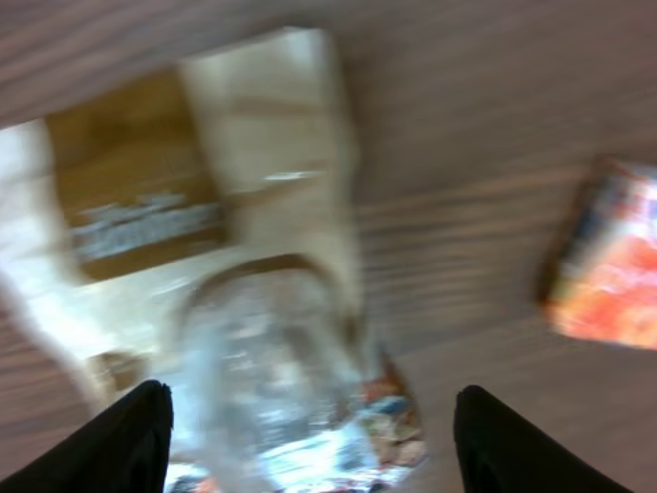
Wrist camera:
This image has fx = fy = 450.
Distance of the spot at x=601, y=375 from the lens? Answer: 0.237 m
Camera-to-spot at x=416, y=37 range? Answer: 0.160 m
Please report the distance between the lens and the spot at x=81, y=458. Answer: 0.062 m
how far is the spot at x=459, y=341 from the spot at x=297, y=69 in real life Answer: 0.148 m
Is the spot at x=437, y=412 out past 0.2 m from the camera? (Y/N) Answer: Y
